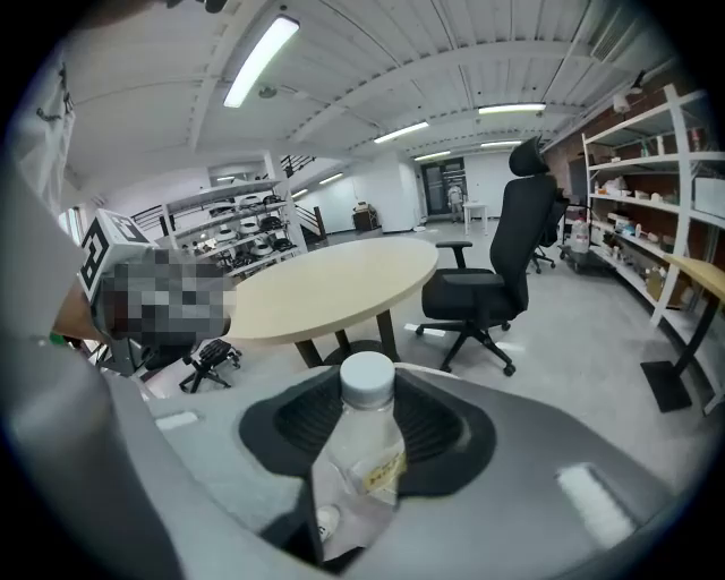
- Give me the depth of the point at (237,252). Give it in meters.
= 2.354
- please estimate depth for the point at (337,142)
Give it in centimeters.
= 325.5
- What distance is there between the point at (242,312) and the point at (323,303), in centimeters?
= 25.4
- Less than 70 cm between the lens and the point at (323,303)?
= Yes
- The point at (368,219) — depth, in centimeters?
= 526.5
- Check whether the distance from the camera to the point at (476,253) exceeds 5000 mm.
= No
